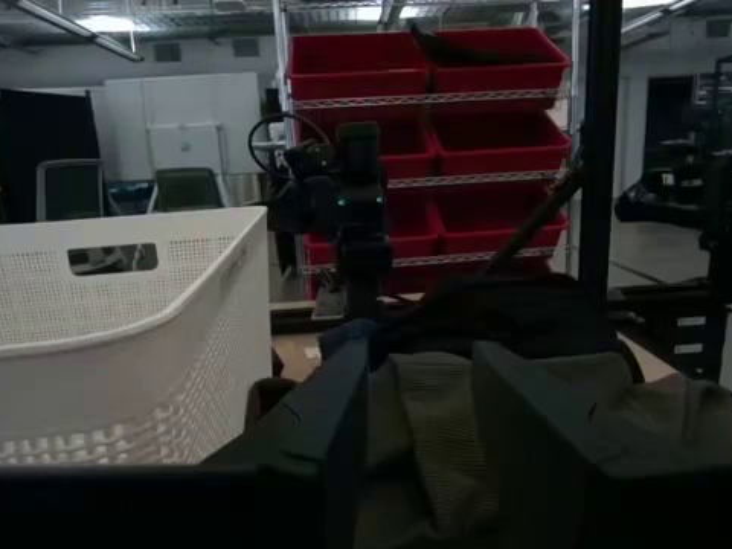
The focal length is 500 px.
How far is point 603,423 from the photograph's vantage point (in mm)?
68

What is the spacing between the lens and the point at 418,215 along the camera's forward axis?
2.201 metres

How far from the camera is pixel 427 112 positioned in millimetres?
2112

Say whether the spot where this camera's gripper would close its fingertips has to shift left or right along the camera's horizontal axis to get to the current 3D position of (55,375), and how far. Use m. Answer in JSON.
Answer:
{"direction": "left", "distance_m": 0.087}

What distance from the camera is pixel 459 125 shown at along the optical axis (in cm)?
219.8

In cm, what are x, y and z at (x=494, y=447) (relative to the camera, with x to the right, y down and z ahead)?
(2.4, 3.2, 9.1)

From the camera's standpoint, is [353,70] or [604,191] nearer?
[604,191]

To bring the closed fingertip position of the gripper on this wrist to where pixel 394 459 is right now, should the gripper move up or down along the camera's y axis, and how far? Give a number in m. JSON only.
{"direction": "down", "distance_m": 0.068}

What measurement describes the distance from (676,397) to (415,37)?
201.3 cm

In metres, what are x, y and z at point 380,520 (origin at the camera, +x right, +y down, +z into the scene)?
(0.006, 0.107, 0.213)

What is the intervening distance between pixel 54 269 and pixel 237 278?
28.7 cm

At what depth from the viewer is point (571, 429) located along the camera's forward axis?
66mm

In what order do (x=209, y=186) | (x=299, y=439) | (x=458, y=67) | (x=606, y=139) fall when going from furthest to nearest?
1. (x=209, y=186)
2. (x=458, y=67)
3. (x=606, y=139)
4. (x=299, y=439)

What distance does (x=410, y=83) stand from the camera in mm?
2017

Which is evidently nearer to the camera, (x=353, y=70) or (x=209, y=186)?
(x=353, y=70)

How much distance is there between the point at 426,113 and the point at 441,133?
13.3 centimetres

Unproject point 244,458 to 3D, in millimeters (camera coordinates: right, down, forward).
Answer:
(-14, 22, 59)

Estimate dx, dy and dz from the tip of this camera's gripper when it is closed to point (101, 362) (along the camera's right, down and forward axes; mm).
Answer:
(-77, 1, 12)

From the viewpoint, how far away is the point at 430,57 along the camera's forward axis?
2.024 meters

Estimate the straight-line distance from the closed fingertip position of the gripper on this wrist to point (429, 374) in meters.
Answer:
0.187

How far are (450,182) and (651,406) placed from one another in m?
1.899

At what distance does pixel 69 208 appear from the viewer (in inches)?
99.65

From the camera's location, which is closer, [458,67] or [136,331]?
[136,331]

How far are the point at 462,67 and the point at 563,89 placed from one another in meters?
0.466

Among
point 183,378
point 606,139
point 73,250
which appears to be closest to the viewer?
point 183,378

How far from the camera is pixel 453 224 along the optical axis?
2248 millimetres

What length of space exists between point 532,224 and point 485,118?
158.9cm
